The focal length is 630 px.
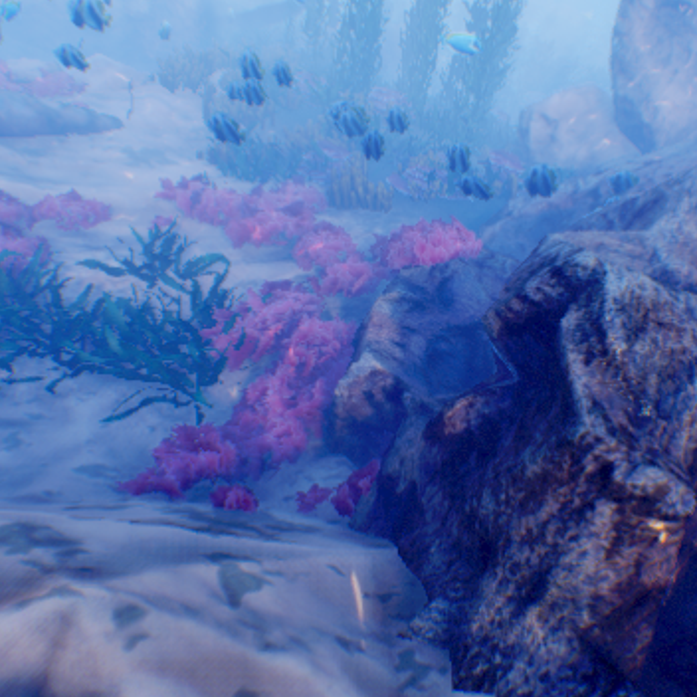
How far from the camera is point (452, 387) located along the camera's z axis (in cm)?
777

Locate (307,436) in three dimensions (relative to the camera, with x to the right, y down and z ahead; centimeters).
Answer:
(-44, 105, 781)

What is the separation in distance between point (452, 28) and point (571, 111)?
2347 cm

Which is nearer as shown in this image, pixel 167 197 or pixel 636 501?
pixel 636 501

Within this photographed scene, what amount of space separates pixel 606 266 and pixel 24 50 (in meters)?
29.2

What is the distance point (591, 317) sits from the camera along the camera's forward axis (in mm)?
4134

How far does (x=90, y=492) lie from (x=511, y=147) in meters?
15.4

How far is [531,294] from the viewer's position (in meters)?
4.75

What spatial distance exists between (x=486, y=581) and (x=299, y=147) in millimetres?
14200

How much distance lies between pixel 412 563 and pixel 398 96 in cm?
1616

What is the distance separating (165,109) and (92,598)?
1733 cm

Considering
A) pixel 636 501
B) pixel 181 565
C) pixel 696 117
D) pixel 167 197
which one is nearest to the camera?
pixel 181 565

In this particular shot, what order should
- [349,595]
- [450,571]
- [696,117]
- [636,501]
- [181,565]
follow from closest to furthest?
1. [181,565]
2. [636,501]
3. [349,595]
4. [450,571]
5. [696,117]

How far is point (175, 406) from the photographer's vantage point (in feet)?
27.6

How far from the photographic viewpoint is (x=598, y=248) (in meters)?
6.19

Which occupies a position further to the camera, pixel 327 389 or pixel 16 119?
pixel 16 119

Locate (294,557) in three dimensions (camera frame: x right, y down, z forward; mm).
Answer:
(-287, 1202, 3784)

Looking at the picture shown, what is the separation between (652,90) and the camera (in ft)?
48.1

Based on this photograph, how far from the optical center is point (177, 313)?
9.98 meters

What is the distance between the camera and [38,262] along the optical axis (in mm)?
9667

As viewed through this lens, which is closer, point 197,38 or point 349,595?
point 349,595

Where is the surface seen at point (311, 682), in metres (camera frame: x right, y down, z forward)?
(-0.14, 1.46, 2.88)

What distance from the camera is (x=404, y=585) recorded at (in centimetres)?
427
